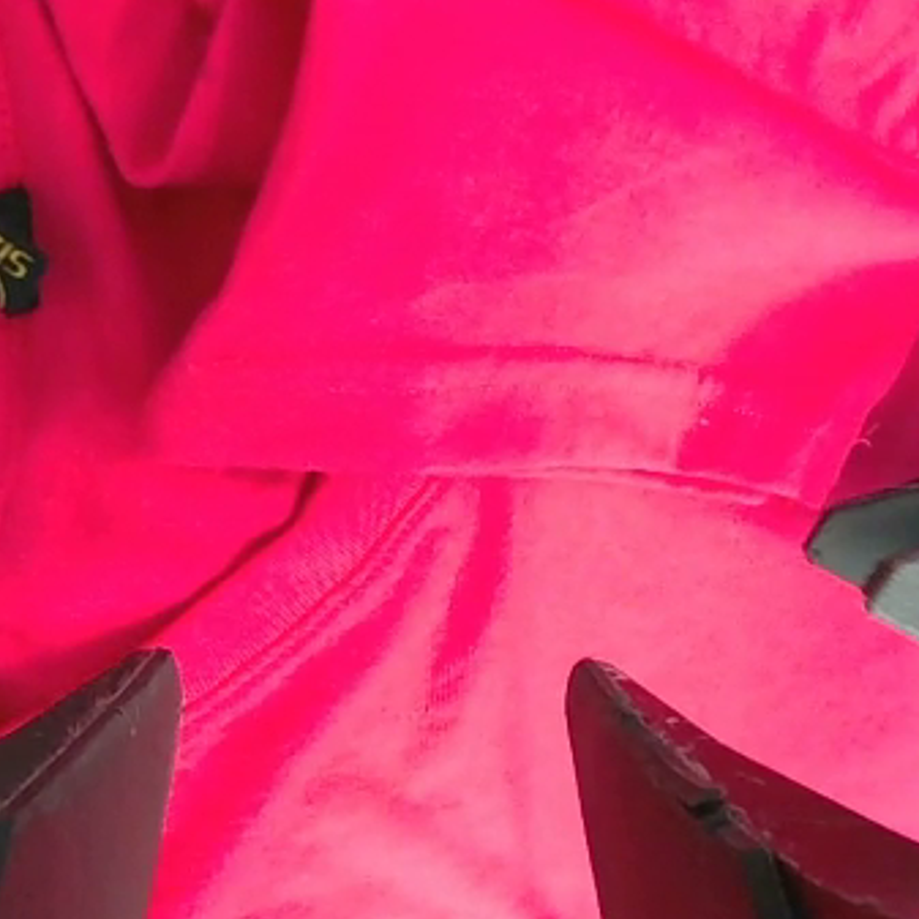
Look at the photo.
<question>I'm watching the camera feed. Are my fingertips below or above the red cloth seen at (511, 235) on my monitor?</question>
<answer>below</answer>
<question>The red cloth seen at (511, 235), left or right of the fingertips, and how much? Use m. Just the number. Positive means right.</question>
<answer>+0.020</answer>
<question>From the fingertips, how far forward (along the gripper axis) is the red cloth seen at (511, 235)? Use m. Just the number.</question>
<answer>0.057</answer>
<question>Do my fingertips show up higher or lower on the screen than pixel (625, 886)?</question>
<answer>higher</answer>
